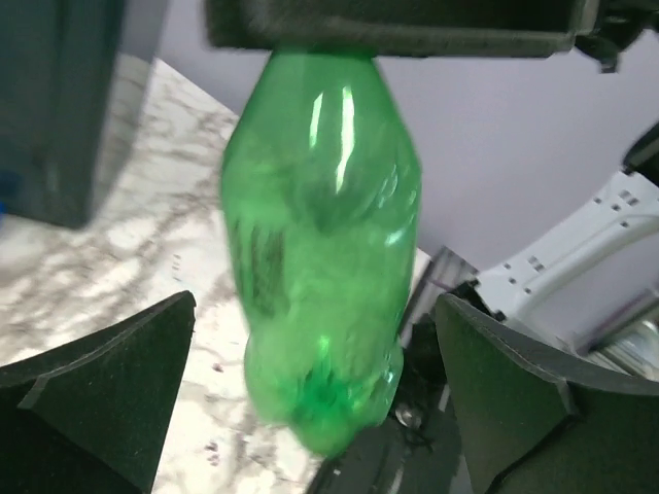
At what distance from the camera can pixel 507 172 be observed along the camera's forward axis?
679 millimetres

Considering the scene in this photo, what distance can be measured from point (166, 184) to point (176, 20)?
450 millimetres

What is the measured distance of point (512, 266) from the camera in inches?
17.17

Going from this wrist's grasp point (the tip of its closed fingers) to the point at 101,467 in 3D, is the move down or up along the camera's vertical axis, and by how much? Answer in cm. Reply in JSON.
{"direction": "down", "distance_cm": 3.0}

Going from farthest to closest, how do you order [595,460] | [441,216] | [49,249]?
[441,216] → [49,249] → [595,460]

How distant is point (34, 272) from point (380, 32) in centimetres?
44.4

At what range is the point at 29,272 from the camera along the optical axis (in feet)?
1.30

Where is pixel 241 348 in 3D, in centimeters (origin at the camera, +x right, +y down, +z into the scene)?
(-10.1, 10.6, 44.5)

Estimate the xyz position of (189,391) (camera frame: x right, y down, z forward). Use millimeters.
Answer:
(-138, 135, 387)

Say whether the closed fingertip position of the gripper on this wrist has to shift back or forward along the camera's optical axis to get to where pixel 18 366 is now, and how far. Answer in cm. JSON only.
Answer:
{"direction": "back", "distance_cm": 6.7}

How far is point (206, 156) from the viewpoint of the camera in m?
0.66

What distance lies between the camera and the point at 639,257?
640 mm

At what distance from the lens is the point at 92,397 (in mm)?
86

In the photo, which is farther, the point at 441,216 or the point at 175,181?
the point at 441,216

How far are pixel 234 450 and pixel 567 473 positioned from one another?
1.169 ft

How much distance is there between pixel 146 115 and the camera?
66.7 centimetres

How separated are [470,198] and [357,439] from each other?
473 millimetres

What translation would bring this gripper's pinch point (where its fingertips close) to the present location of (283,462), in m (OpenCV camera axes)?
(-0.040, 0.181, 0.231)

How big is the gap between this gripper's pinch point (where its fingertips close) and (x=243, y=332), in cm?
33.3

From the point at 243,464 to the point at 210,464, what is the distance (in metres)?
0.03

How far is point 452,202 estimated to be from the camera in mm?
740

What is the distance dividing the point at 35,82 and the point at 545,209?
70.5cm

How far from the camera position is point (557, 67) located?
1.918ft

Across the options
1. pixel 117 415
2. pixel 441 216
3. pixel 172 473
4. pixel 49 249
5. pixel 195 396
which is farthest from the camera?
pixel 441 216

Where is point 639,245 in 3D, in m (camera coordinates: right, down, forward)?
(0.488, -0.011, 0.634)

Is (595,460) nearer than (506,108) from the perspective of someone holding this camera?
Yes
